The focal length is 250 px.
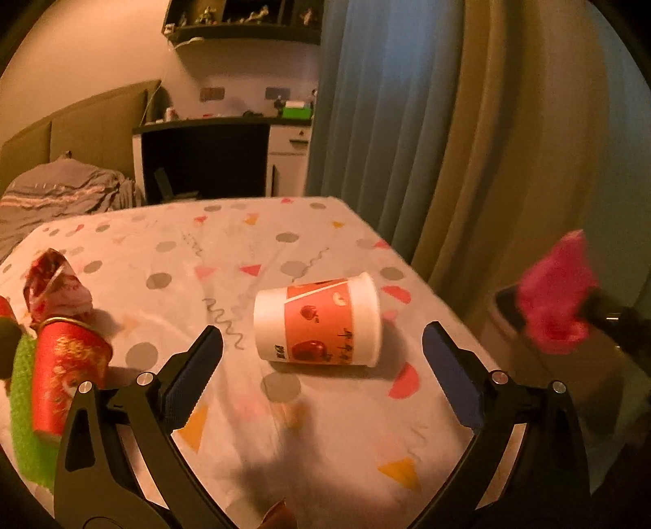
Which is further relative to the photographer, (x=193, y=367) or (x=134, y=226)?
(x=134, y=226)

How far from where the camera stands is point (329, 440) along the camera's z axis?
129 mm

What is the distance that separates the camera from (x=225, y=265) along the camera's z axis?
273mm

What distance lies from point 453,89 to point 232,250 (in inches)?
18.33

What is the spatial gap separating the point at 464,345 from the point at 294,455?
18.5 centimetres

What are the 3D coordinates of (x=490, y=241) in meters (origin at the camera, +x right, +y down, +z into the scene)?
(0.290, -0.030, 0.356)

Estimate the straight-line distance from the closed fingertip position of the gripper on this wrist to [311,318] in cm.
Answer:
2.3

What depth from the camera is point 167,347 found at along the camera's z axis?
0.17 metres

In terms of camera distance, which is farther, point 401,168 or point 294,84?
point 294,84

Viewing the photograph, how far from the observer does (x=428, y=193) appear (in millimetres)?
442

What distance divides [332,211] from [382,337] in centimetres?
29.2

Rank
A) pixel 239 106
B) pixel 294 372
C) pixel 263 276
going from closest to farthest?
pixel 294 372
pixel 263 276
pixel 239 106

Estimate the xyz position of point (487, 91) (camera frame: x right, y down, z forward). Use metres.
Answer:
(0.248, -0.251, 0.244)

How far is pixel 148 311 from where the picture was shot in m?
0.19

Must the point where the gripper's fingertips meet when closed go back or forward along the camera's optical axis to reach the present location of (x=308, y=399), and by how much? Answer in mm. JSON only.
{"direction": "forward", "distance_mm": 23}

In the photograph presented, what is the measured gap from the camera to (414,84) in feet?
1.32

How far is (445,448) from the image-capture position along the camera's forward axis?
121mm

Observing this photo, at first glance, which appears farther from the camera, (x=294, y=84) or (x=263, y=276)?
(x=294, y=84)

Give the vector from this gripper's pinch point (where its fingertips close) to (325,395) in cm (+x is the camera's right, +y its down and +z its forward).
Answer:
(0.3, 6.2, 2.8)

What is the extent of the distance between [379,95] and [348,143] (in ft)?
0.78

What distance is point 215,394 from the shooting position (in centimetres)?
14.3

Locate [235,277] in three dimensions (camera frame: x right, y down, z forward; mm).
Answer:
(-95, 20, 259)

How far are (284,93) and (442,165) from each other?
1.50 metres

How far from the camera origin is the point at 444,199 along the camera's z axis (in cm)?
40.0

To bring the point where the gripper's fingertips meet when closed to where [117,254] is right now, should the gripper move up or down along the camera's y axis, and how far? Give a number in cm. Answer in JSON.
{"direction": "up", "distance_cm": 4.1}

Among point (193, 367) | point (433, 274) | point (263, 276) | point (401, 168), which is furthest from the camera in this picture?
point (401, 168)

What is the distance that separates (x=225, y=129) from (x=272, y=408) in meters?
1.33
